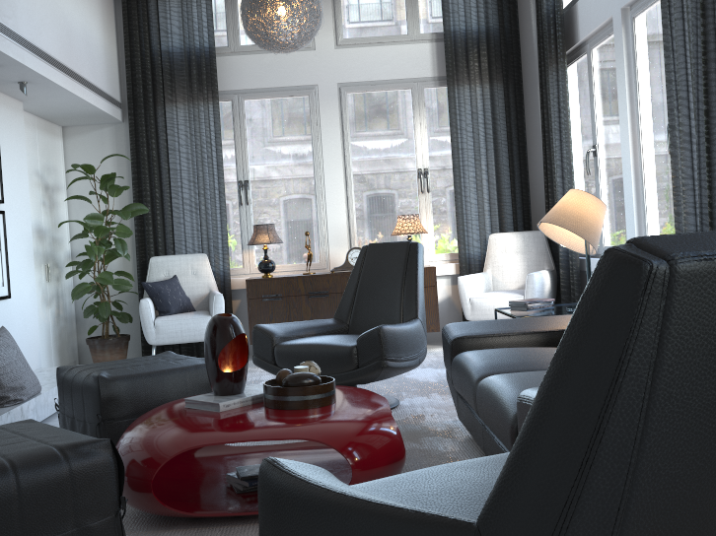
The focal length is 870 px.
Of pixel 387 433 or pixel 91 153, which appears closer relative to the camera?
pixel 387 433

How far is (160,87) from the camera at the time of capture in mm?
6676

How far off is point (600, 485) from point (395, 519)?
0.33 meters

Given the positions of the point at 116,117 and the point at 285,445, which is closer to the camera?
the point at 285,445

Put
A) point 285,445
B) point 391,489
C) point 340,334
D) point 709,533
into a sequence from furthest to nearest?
point 340,334, point 285,445, point 391,489, point 709,533

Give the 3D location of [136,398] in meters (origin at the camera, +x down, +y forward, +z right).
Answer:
(0.53, 3.51, -0.89)

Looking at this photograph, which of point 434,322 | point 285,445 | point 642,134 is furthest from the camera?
point 434,322

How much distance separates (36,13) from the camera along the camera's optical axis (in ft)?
15.8

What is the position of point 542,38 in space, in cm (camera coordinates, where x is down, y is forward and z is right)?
(-171, 651, 138)

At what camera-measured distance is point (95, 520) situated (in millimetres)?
2186

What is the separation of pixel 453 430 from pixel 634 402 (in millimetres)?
2696

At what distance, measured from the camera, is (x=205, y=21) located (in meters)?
6.71

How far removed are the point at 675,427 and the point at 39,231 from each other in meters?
5.67

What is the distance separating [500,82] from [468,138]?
0.50m

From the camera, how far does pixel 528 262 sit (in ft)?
21.5

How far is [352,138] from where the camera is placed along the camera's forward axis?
6889 mm

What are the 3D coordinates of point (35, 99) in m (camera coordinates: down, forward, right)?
(-1.09, 5.55, -2.07)

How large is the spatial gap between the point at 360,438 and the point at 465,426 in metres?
0.98

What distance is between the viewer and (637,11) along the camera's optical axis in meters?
4.94

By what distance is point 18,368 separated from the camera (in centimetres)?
434

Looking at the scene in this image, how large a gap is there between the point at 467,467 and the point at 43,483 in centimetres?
104

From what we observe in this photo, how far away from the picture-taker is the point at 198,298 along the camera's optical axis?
658cm

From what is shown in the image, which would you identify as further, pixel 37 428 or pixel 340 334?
pixel 340 334
